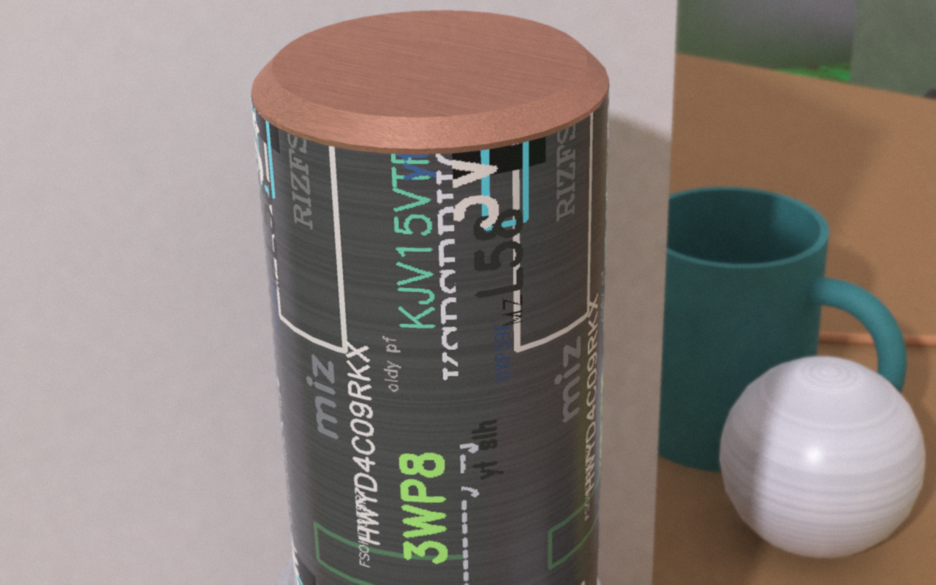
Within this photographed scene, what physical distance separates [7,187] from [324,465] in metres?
0.095

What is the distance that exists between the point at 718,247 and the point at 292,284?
1.118 ft

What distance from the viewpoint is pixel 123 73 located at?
335mm

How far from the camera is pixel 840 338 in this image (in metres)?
0.651

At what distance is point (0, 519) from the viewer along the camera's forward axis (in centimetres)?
36.4

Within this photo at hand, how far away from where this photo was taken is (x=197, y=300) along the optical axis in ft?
1.204

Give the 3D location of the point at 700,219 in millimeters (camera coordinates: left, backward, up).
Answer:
(-88, -595, 28)

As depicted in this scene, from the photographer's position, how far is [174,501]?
0.387 metres

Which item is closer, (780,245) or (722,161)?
(780,245)

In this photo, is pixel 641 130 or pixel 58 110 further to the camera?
pixel 641 130

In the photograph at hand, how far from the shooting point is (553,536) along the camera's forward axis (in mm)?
308

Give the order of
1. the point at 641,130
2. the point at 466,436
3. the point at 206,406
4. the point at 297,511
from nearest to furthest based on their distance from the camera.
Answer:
the point at 466,436 < the point at 297,511 < the point at 206,406 < the point at 641,130

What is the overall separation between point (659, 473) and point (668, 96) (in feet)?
0.648

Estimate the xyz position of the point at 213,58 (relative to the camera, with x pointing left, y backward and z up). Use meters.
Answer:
(0.056, -0.344, 0.052)

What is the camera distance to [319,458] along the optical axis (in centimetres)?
30.1

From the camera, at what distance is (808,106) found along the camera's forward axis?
89.2 centimetres

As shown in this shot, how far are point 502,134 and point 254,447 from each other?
157 millimetres

